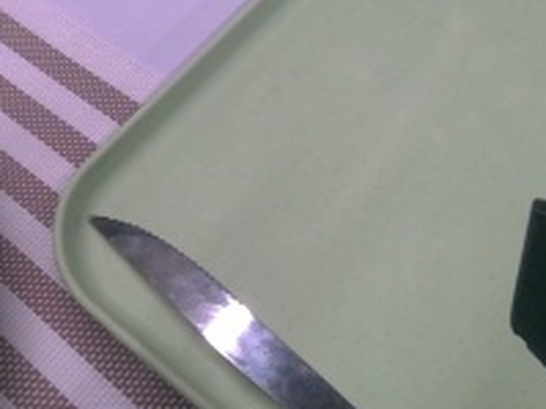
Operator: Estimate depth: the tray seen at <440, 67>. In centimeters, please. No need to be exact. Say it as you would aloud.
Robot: Twenty-three centimetres.
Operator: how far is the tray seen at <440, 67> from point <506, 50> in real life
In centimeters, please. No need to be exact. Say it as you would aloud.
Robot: Three centimetres.
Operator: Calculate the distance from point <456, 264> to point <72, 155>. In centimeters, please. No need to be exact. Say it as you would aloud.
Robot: Thirteen centimetres.
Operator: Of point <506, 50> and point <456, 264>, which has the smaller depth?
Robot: Point <456, 264>.
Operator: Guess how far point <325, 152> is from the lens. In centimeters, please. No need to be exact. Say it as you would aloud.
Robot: Twenty-one centimetres.
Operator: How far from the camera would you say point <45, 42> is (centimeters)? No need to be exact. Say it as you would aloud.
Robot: Twenty-two centimetres.
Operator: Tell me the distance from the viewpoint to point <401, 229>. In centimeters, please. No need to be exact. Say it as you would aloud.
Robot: Twenty centimetres.
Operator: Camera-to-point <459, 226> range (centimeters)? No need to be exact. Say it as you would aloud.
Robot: Twenty centimetres.
